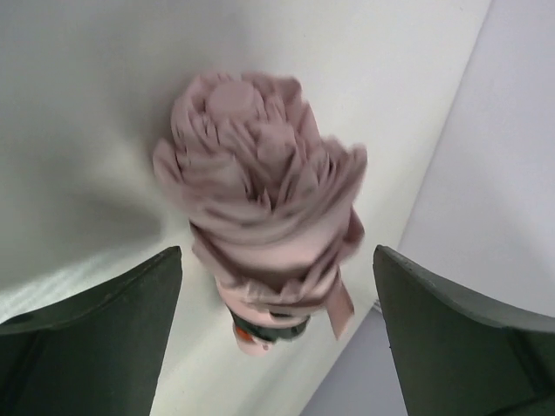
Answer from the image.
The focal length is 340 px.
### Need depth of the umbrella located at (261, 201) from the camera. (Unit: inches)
Its depth is about 4.6 inches.

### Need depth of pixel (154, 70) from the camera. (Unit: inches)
Its depth is about 4.2 inches.

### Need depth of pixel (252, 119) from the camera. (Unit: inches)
Its depth is about 4.6 inches.

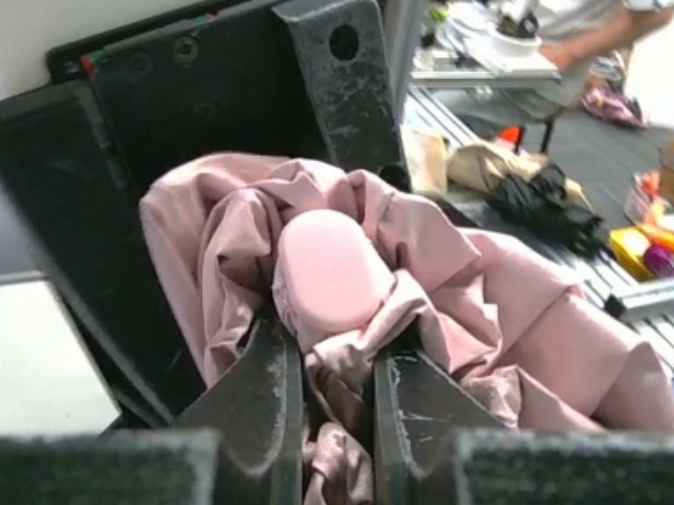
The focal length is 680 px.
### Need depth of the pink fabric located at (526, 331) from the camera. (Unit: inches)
Its depth is about 5.4 inches.

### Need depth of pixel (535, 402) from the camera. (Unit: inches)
Its depth is about 5.3 inches.

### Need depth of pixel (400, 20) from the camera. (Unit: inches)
Its depth is about 30.2 inches.

